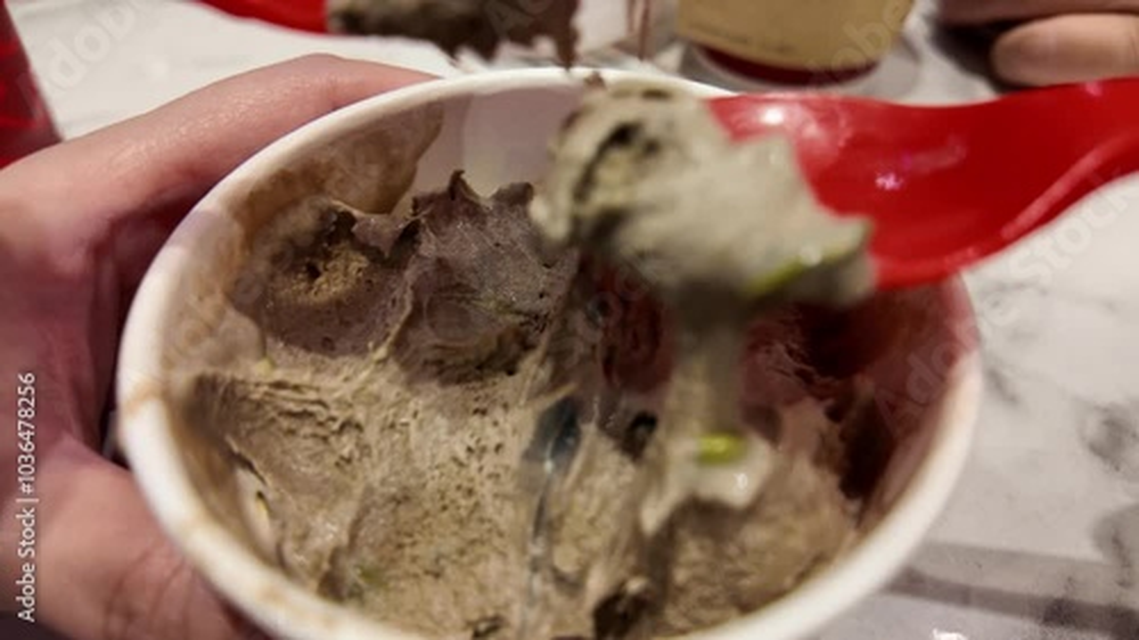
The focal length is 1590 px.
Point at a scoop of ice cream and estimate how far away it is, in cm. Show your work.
Pixel: (695, 203)
Edge pixels: (554, 146), (869, 274)
Apparent size = sqrt((869 - 554)**2 + (274 - 146)**2) = 340 px
Physical size ~ 3.5 cm
Depth = focal length * physical size / apparent size = 1590 * 3.5 / 340 = 16.4 cm
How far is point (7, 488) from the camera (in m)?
0.195
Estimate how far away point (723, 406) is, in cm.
16.9
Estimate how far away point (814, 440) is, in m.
0.184
